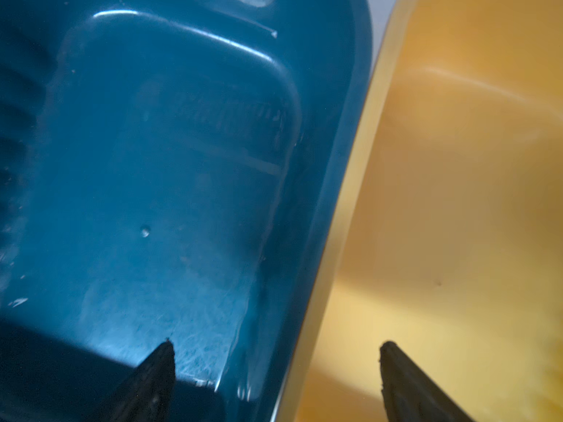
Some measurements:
**Question:** If air were blown at the yellow tub at (478,226) from the outside inward toward the photo's middle, which way would the yellow tub at (478,226) be pushed, right or left?
**Answer:** left

**Question:** Which half of the photo, left or right, would you crop off to keep the part of the yellow tub at (478,226)?
**Answer:** left

